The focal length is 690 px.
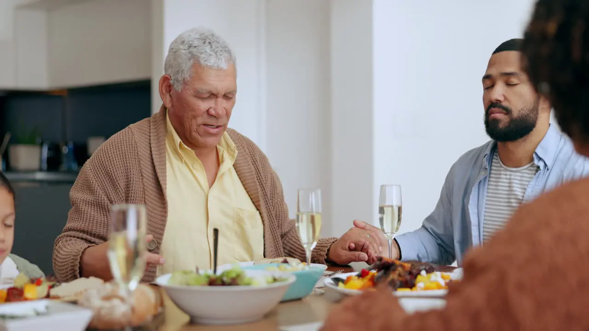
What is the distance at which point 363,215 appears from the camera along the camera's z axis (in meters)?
4.23

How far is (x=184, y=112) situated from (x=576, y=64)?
1619 mm

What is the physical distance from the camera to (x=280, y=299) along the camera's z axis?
1362mm

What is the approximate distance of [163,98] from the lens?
2.39 metres

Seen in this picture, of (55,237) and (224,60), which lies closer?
(224,60)

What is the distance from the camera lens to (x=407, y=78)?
14.4ft

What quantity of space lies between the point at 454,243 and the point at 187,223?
0.92 m

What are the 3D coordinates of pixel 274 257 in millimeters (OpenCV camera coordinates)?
(-70, 313, 2357)

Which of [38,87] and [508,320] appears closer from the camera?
[508,320]

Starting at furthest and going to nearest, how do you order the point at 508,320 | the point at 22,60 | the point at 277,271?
the point at 22,60 > the point at 277,271 > the point at 508,320

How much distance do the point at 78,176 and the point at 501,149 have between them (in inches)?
55.8

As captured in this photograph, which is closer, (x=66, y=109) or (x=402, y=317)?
(x=402, y=317)

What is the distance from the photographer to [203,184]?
7.63 ft

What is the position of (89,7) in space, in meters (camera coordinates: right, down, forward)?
(-1.84, -1.42, 6.20)

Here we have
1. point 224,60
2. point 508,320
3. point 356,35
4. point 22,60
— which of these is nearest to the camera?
point 508,320

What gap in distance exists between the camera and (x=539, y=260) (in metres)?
0.81

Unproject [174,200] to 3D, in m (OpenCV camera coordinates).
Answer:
(-0.39, 0.11, 2.26)

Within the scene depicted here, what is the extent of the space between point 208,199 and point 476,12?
9.36 feet

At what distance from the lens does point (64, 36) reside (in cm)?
648

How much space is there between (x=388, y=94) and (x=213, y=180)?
7.02 ft

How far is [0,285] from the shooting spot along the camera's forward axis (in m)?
1.58

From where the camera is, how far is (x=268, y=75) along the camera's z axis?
16.1 feet

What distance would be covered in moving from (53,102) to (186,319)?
234 inches
